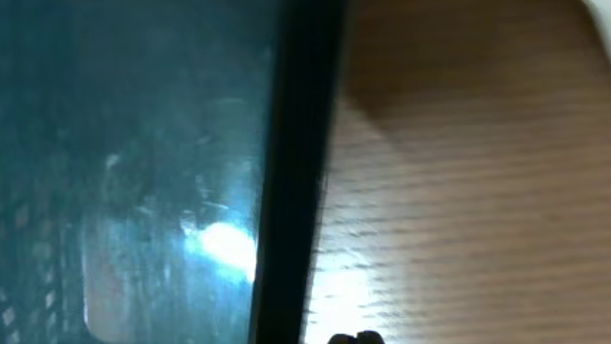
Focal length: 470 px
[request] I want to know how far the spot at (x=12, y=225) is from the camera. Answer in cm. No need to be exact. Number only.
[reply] 16
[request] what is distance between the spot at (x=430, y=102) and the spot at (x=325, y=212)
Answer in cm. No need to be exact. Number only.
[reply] 5
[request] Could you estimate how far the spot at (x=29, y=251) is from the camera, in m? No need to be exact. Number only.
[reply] 0.16
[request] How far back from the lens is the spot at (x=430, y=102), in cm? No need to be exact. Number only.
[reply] 14
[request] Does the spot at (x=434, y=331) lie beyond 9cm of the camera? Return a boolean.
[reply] true
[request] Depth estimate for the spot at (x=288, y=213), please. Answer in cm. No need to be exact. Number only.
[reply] 15
